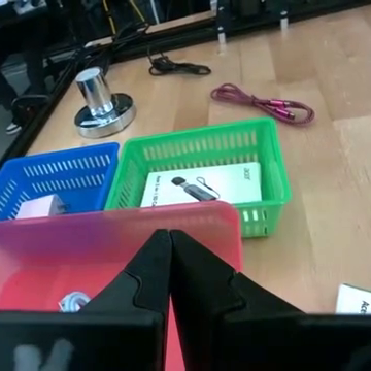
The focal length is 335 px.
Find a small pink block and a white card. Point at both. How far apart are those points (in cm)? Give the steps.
Small pink block: pixel (38, 207), depth ≈ 37.0 cm
White card: pixel (203, 185), depth ≈ 33.4 cm
Difference across the image ≈ 17.7 cm
Depth difference = 37.0 - 33.4 = 3.6 cm
Total distance = sqrt(difference across the image^2 + depth difference^2) = sqrt(17.7^2 + 3.6^2) = 18.1 cm
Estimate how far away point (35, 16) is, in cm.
203.3
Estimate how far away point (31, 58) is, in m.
2.349
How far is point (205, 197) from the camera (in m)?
0.321
